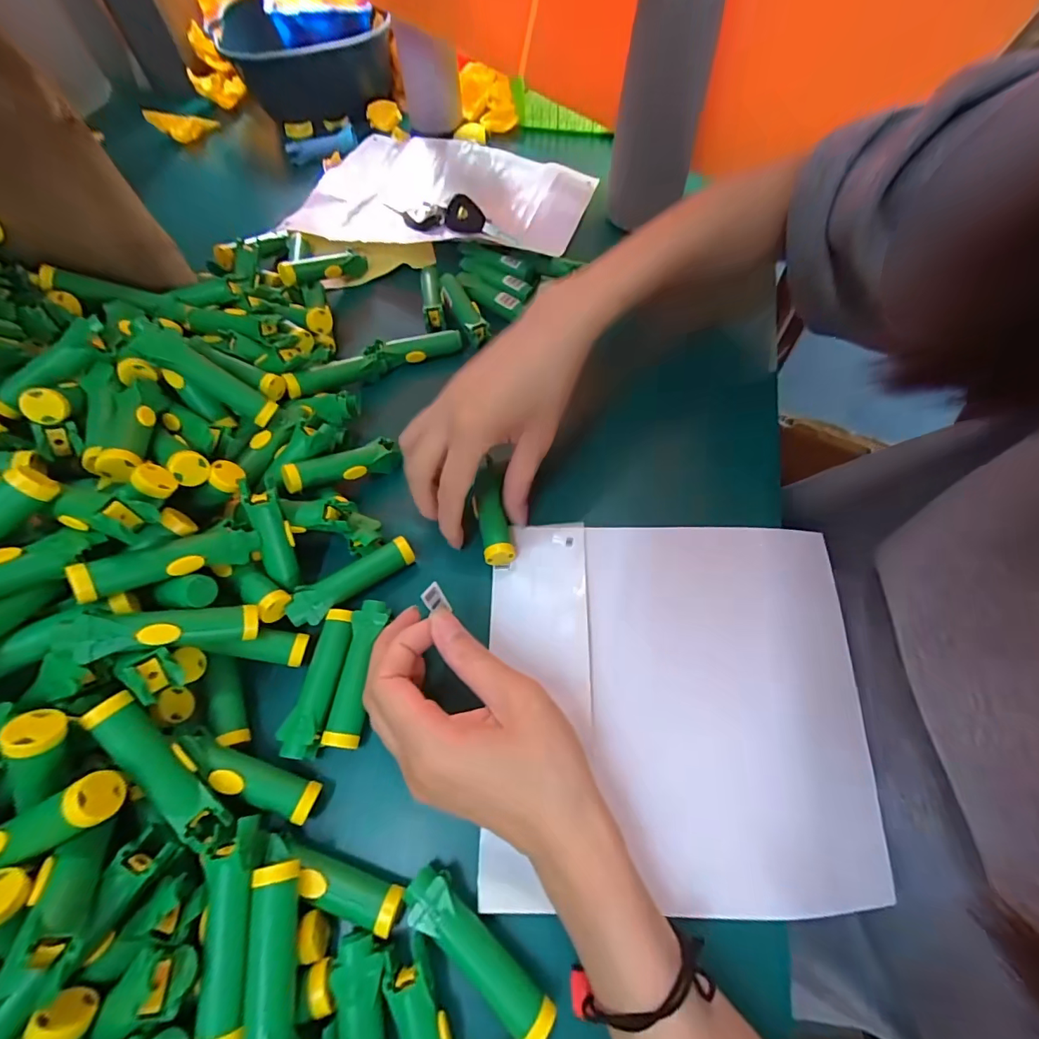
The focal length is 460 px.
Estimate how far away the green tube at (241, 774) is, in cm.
23.7
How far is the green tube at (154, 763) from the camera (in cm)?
21.5
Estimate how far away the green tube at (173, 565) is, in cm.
24.5
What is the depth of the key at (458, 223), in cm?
46.7
